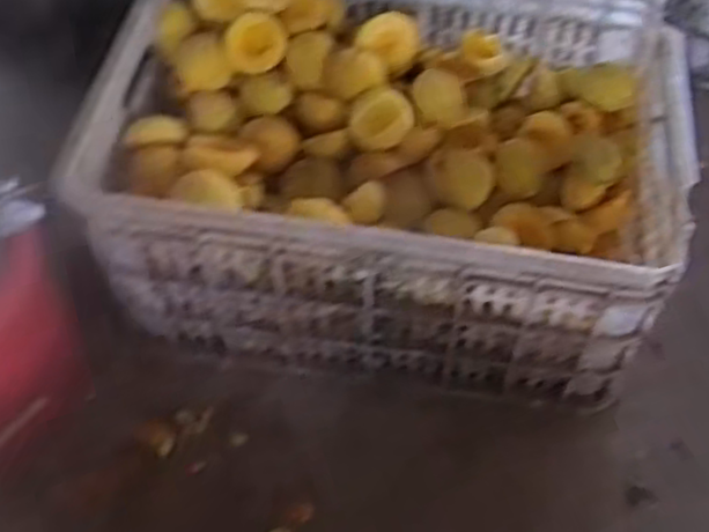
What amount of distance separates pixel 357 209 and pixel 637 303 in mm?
263

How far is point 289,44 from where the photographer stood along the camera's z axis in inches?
33.03

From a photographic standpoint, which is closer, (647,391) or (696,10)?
(647,391)

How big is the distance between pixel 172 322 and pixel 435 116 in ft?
1.053

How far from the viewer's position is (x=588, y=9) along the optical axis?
82.3 centimetres

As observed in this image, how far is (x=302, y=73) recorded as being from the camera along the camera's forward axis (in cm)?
84.2

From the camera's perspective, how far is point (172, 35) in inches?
33.46

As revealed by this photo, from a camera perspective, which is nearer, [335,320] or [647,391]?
[335,320]

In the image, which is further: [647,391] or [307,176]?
[647,391]

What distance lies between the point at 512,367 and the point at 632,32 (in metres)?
0.376

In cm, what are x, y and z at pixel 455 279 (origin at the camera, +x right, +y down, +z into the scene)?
(8.6, 1.0, 71.9)

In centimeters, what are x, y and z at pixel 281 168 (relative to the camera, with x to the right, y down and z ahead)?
(-7.0, -9.6, 82.7)

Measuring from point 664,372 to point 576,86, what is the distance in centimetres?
33.8

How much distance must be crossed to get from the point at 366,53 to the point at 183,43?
18.5cm

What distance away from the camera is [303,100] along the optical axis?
2.790 ft

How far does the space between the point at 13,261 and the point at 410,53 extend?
1.357 ft

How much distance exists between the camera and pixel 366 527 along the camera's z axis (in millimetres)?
910

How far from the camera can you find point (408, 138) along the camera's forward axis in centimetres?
80.8

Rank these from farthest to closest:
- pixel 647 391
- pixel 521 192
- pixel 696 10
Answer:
pixel 696 10
pixel 647 391
pixel 521 192

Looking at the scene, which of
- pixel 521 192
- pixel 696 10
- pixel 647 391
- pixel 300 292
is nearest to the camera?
pixel 300 292

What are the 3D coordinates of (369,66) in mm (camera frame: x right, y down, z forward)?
(15, -197, 823)

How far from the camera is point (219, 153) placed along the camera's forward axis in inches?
30.99

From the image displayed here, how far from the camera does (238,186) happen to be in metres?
0.776
